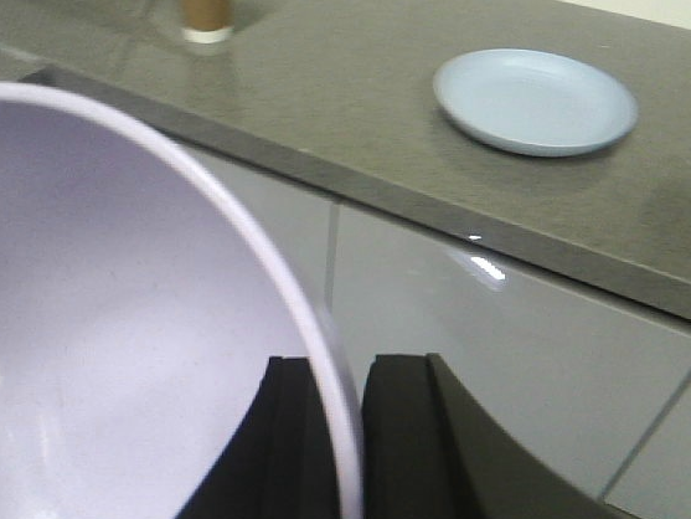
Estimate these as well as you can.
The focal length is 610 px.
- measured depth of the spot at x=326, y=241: 29.0 in
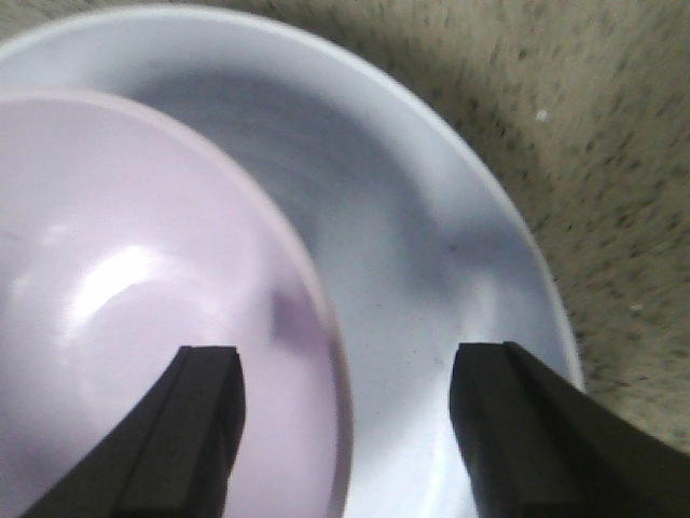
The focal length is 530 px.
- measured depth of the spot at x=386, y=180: 6.0 in
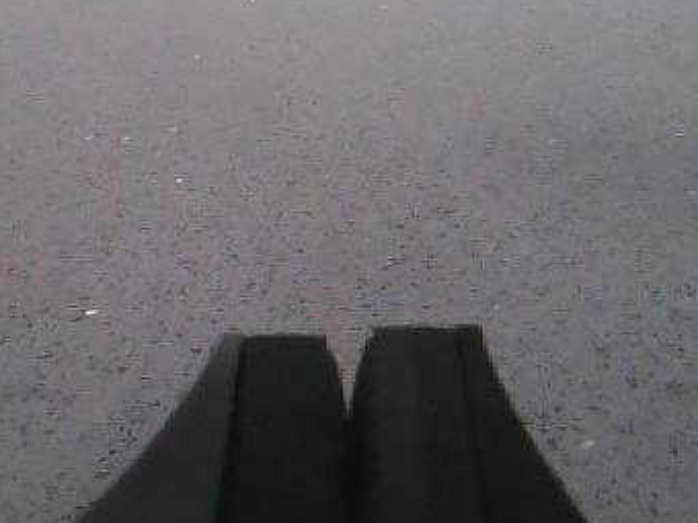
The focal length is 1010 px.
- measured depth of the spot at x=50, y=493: 10.3 in
